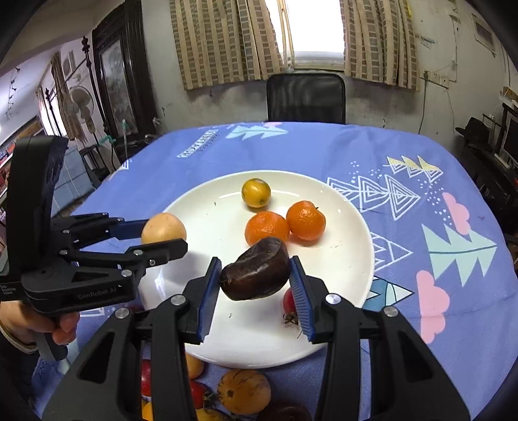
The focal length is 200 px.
Determine whether the white plate or the orange fruit seen at [265, 224] is closer to the camera. Format: JSON -> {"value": "white plate"}
How long is the dark fruit seen at [259, 272], measured along its longest visible side? Measure in metres. Format: JSON -> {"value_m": 0.044}
Compute the depth of the dark fruit seen at [259, 272] in camera coordinates. Measure in metres. Format: JSON -> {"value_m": 0.104}
